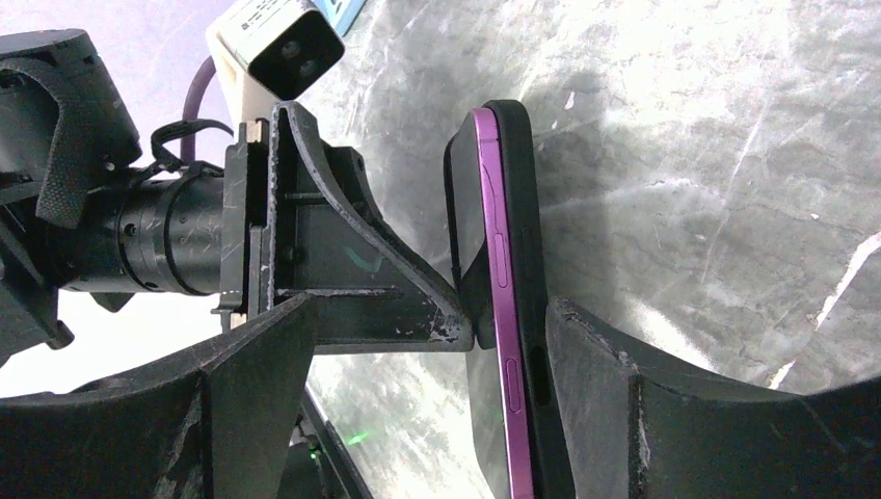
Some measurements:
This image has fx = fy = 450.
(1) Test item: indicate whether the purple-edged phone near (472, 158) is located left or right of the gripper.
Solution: Right
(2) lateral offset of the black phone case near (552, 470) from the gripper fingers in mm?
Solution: 39 mm right
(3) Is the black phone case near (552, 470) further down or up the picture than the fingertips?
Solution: Down
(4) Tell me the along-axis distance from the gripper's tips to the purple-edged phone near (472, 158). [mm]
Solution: 44 mm
